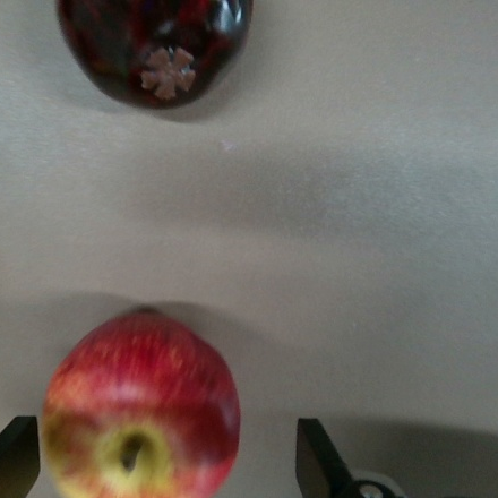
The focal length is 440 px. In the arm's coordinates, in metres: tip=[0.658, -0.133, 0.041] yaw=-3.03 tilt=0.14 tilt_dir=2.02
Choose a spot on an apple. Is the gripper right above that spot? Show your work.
Apple: pixel (139, 424)
Spot straight below the gripper: (167, 442)
Error right in the image ≈ -0.008 m
Error up in the image ≈ 0.020 m
Image right, in the arm's axes = (cos(yaw), sin(yaw)) = (cos(-3.03), sin(-3.03)) = (-0.994, -0.111)
Image up, in the arm's axes = (-sin(yaw), cos(yaw)) = (0.111, -0.994)
Move = error right × image right + error up × image up = -0.008 × (-0.994, -0.111) + 0.020 × (0.111, -0.994) = (0.010, -0.019) m
Goal = tip + move = (0.658, -0.133) + (0.010, -0.019) = (0.668, -0.152) m
Distance to move = √(0.010² + (-0.019)²) = 0.021 m
Lined up (within 0.02 m)? 0.021 ≥ 0.02, so no
